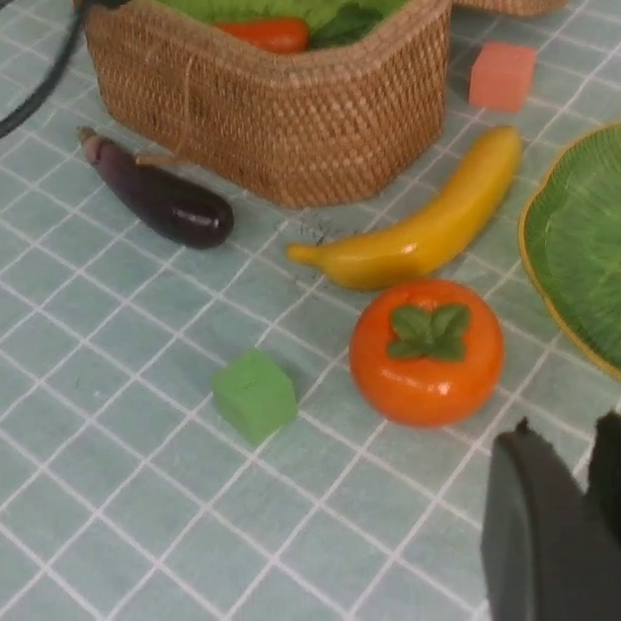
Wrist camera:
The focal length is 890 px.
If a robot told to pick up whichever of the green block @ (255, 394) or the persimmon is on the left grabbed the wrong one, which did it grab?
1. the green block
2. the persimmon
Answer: 2.
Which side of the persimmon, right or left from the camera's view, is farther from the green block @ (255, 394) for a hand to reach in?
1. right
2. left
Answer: 1.
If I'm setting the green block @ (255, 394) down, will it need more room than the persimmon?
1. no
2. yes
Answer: 1.
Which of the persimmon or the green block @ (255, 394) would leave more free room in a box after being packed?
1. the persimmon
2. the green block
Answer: 2.
